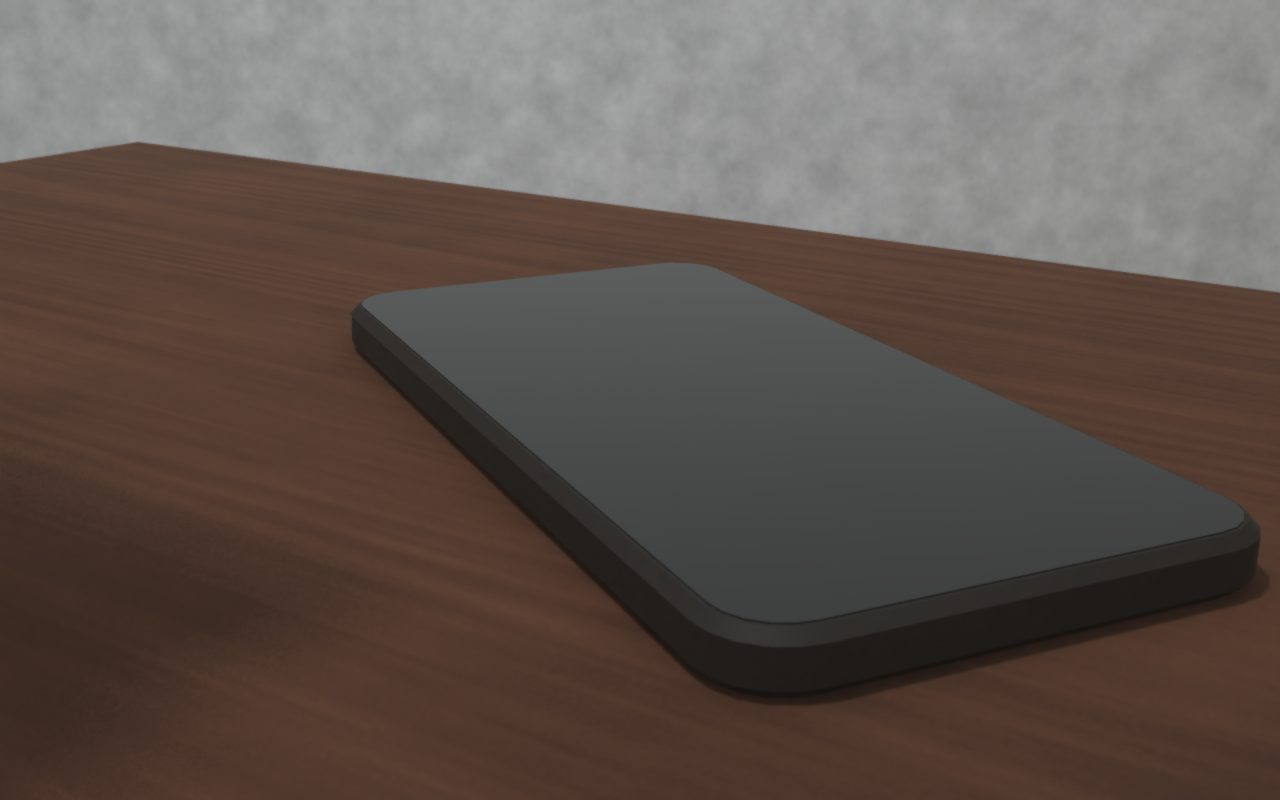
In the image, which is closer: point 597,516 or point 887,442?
point 597,516

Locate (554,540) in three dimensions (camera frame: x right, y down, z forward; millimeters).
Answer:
(-11, 18, 196)

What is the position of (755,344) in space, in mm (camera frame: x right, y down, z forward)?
(19, -9, 252)

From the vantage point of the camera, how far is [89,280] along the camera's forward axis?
329mm

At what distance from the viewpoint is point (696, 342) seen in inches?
9.95

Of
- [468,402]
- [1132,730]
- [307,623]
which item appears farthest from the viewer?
[468,402]

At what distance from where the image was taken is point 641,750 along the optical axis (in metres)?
0.15

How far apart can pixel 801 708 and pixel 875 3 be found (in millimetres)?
2102

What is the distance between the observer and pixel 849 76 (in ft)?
7.17

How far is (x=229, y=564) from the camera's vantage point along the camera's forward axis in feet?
0.62

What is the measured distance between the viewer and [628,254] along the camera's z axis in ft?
1.15

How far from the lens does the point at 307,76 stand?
7.405 feet

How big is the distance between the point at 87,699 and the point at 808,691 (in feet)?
0.24

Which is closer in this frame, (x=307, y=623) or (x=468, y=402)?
(x=307, y=623)

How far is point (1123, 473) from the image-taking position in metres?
0.20

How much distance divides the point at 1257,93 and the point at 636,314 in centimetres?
209.8
